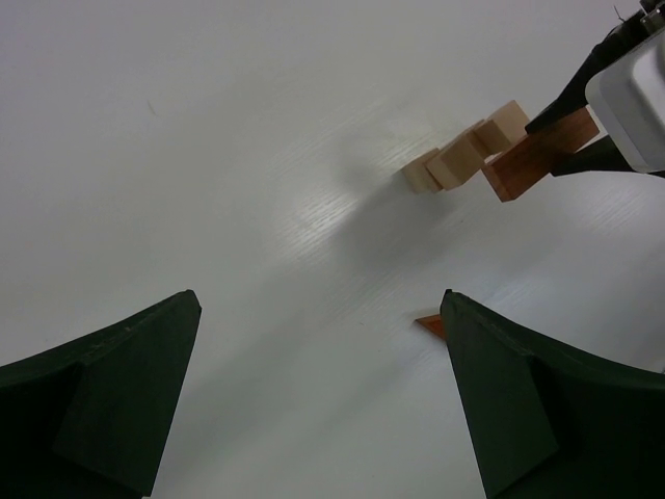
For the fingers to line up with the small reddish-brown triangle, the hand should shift 9.6 cm to the right.
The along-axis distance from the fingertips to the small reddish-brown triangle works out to 10.8 cm.
